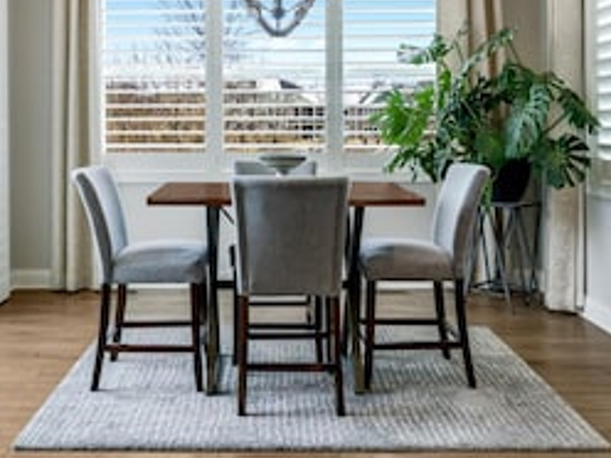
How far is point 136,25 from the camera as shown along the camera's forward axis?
5577 millimetres

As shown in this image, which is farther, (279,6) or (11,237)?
(11,237)

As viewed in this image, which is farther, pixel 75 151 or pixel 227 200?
pixel 75 151

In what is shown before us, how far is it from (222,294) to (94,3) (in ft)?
7.12

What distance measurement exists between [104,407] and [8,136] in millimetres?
2694

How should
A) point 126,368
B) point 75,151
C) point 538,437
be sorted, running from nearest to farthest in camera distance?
point 538,437
point 126,368
point 75,151

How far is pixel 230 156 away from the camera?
576cm

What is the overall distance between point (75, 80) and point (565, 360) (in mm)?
3421

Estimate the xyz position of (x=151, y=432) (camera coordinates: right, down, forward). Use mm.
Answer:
(-572, 733, 3149)

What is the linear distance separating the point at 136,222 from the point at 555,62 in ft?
9.52

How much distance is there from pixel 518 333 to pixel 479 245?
1.09 meters

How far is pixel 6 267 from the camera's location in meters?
5.33

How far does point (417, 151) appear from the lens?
5.31 m

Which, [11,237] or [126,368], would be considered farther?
[11,237]

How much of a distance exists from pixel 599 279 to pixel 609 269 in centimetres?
15

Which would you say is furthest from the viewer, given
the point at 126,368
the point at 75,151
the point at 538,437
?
the point at 75,151

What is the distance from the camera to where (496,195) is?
16.9 feet

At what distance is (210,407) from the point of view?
345 cm

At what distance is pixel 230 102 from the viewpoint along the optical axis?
224 inches

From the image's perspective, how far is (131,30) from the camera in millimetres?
5582

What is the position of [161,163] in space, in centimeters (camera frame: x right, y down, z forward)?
(-100, -46, 570)

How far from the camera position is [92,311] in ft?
16.6

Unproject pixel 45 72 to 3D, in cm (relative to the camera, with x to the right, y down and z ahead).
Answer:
(-179, -107, 553)
